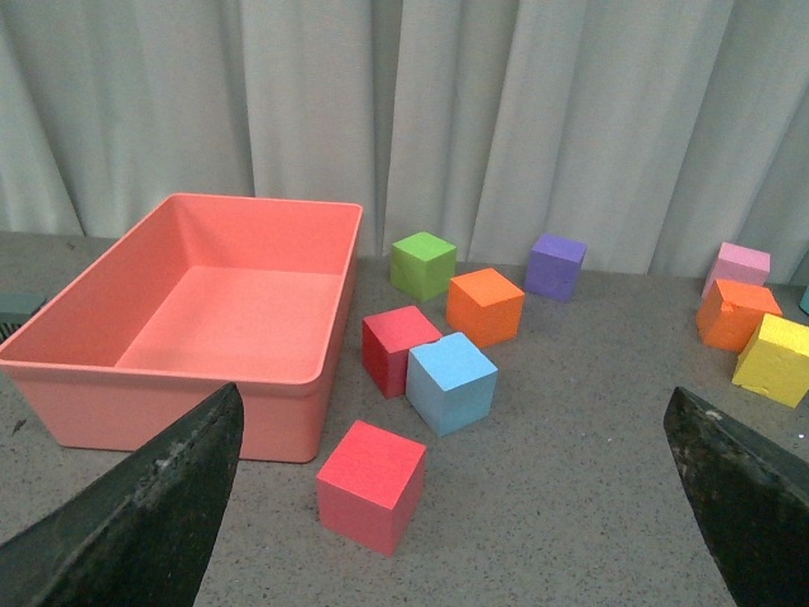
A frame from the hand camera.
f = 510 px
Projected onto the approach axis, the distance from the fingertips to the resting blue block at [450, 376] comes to 26.6cm.
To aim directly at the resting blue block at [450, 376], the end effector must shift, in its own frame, down.
